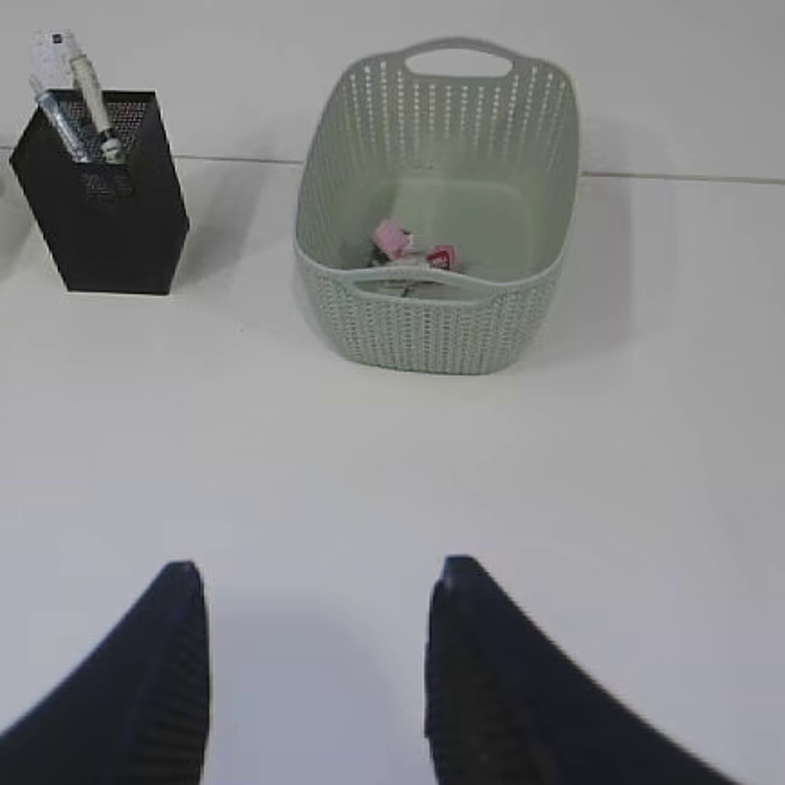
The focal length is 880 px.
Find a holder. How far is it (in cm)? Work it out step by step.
Position in the image: (114, 224)
Opposite edges: (37, 218), (178, 180)
Size in pixels = √((178 - 37)² + (218 - 180)²) = 146 px
Actual size ≈ 9.5 cm
Depth = focal length × actual size / size in pixels = 880 × 9.5 / 146 = 57.3 cm
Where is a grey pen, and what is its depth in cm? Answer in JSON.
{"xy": [47, 100], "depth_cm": 54.8}
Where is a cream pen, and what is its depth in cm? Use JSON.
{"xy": [83, 71], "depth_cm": 53.4}
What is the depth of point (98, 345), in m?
0.574
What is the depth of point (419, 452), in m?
0.501
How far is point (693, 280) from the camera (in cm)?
56.1
